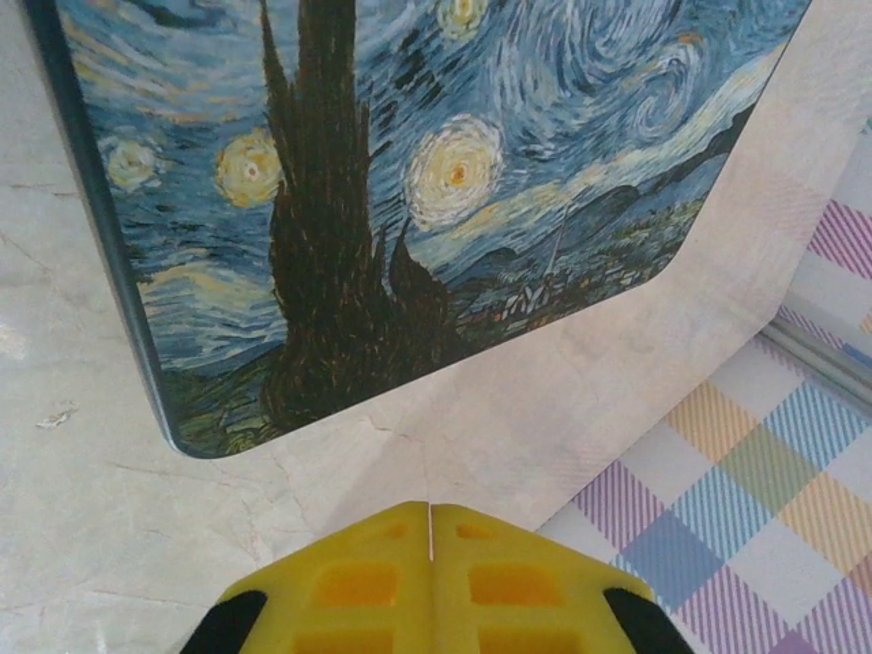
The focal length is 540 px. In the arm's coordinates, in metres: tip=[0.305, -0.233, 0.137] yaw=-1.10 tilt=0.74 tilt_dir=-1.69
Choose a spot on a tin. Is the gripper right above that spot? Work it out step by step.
Tin: at (409, 179)
Spot straight below the gripper: (310, 375)
Error right in the image ≈ 0.028 m
Error up in the image ≈ 0.039 m
Image right, in the arm's axes = (cos(yaw), sin(yaw)) = (cos(-1.10), sin(-1.10)) = (0.454, -0.891)
Image up, in the arm's axes = (-sin(yaw), cos(yaw)) = (0.891, 0.454)
Move = error right · image right + error up · image up = 0.028 · (0.454, -0.891) + 0.039 · (0.891, 0.454) = (0.047, -0.007) m
Target = tip + move = (0.305, -0.233) + (0.047, -0.007) = (0.352, -0.240) m
Distance to move = √(0.047² + (-0.007)²) = 0.048 m
Lined up (within 0.02 m)? 0.048 ≥ 0.02, so no
